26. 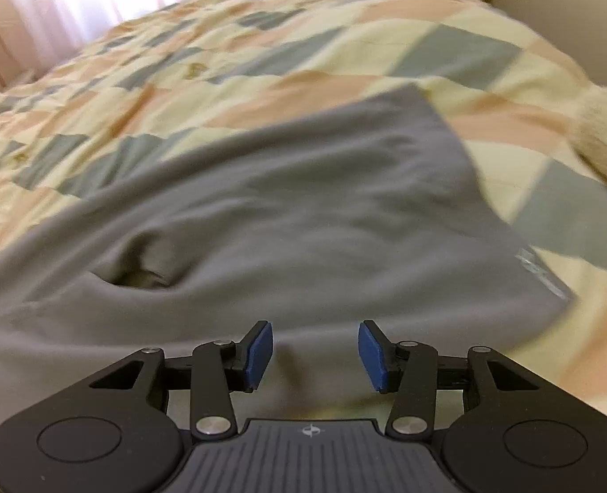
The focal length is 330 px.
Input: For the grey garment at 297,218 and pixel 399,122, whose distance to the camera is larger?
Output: Pixel 399,122.
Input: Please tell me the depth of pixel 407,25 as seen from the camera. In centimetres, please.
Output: 37.3 centimetres.
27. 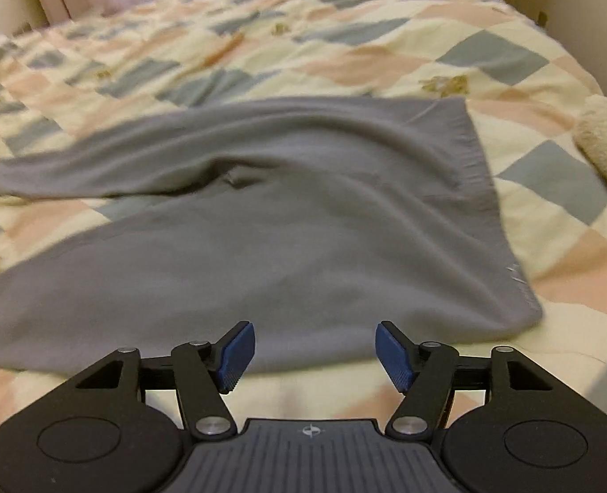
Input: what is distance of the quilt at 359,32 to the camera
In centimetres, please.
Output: 53.4 centimetres.
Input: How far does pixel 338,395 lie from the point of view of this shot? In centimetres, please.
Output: 22.5 centimetres.
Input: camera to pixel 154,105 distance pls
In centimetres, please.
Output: 46.9 centimetres.
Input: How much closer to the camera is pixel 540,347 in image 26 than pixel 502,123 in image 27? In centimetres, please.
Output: 19.3 centimetres.
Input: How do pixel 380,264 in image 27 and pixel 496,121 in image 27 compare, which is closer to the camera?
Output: Pixel 380,264 in image 27.
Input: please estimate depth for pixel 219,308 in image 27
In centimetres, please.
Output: 26.9 centimetres.
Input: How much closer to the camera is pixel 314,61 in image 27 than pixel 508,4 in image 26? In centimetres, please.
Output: 66.4 centimetres.
